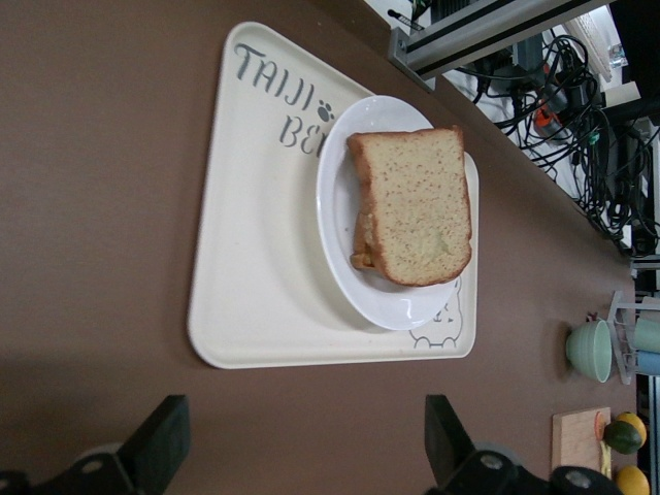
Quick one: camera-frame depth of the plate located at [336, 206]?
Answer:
about 36.7cm
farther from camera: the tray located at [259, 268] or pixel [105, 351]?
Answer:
the tray located at [259, 268]
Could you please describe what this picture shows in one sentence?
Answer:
Sliced bread sits on a white plate on a cream tray on a brown table, with tangled cables, a pale green cup and some fruit off to the right and dark gripper fingers at the bottom edge.
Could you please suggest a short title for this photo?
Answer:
Bread on a Plate
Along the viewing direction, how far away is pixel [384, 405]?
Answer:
about 40.1cm
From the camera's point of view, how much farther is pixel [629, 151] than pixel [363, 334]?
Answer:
about 68.2cm
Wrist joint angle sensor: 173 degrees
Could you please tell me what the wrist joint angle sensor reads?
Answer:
173 degrees
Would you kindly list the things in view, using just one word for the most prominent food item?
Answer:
Bread
